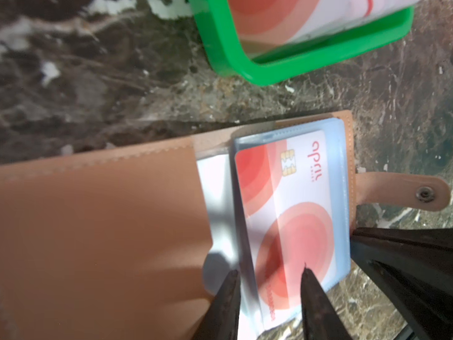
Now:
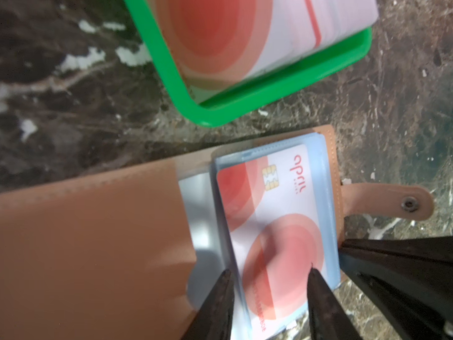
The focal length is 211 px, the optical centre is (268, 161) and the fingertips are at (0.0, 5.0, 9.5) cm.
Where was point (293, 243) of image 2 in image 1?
[306, 232]
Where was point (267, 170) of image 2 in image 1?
[285, 155]
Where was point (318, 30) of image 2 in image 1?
out of view
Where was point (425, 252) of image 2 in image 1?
[442, 241]
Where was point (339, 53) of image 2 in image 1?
[380, 30]
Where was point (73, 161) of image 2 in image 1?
[96, 115]
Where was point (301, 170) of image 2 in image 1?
[318, 157]
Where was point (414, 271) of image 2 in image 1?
[433, 259]
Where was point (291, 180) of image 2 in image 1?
[308, 167]
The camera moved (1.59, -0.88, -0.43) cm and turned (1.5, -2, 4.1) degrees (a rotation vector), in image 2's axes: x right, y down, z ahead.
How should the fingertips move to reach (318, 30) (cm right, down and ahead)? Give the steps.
Same point in image 1: out of view, so can't triangulate
Depth ≈ 7.7 cm
Right of the camera ≈ 1.8 cm
Down from the camera ≈ -4.5 cm
Offset = (right, down, depth) − fingertips = (1.8, -4.5, 7.7) − (0.0, 5.0, 9.5) = (1.8, -9.5, -1.8) cm
Would the fingertips close on that exact spot? no
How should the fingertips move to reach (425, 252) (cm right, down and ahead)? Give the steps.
Same point in image 1: (442, 241)
Lens distortion: small
Corrected for the turn = (442, 241) rotated by (-1.5, 2, -4.1) degrees = (462, 236)
Parallax in x = 462 − 425 = 37 px
Pixels from centre = 462 − 268 = 194 px
Depth = (focal length × move right − pixels from centre × move ahead) ÷ parallax = (211 × 1.59 − 194 × (-0.43)) ÷ 37 = (335.49 − (-83.42)) ÷ 37 = 418.91 ÷ 37 = 11.3 cm
Right of the camera ≈ 8.4 cm
Down from the camera ≈ 4.6 cm
Offset = (right, down, depth) − fingertips = (8.4, 4.6, 11.3) − (0.0, 5.0, 9.5) = (8.4, -0.4, 1.8) cm
Would the fingertips close on that exact spot? no
